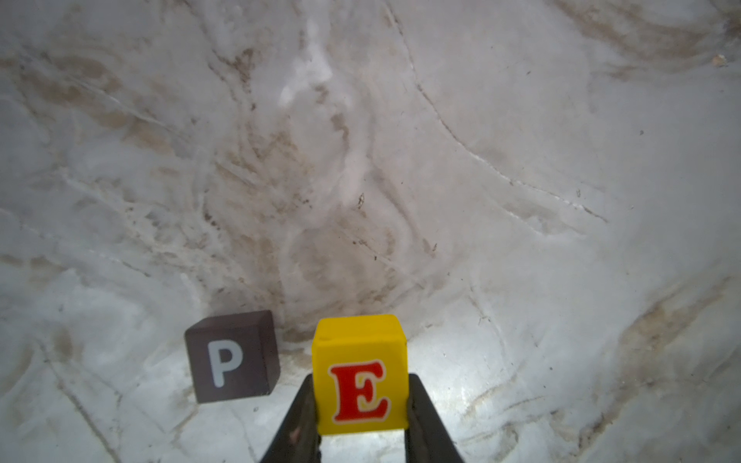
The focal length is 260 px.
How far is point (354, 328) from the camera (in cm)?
8.4
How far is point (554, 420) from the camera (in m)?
0.12
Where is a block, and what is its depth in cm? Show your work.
Position in the image: (359, 346)
Endpoints: (313, 377), (407, 371)
Apparent size = √((407 - 313)² + (377 - 371)²) = 94 px
Real size ≈ 2.8 cm
Distance from the camera = focal length × real size / apparent size = 260 × 2.8 / 94 = 7.7 cm
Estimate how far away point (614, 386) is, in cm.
12.2
